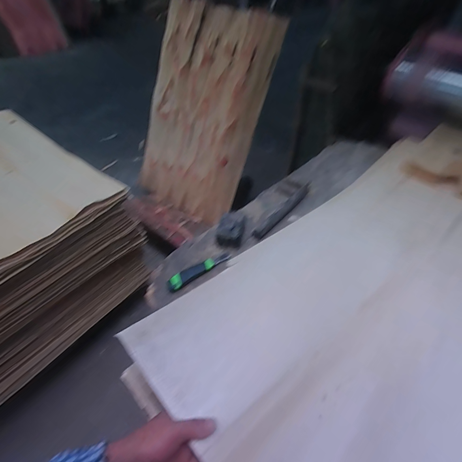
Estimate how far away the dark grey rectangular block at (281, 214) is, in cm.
94.4
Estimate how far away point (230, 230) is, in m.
0.84
